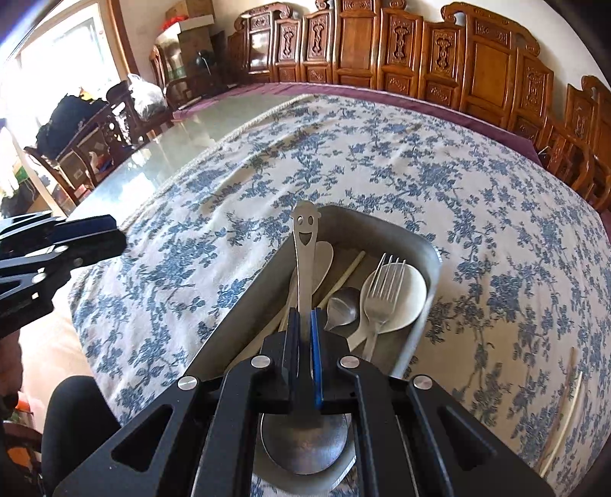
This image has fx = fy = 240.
Where along the depth axis is the surface at (233, 275), counting from the camera (m)?
0.242 metres

Identify the one closer to the camera: the surface at (440, 214) or the surface at (496, 163).
The surface at (440, 214)

How far does the surface at (215, 395) lie from the point of view of this shot (m)?
0.068 metres

From this vantage point, how far off is the surface at (268, 400) (m)?
0.066 metres

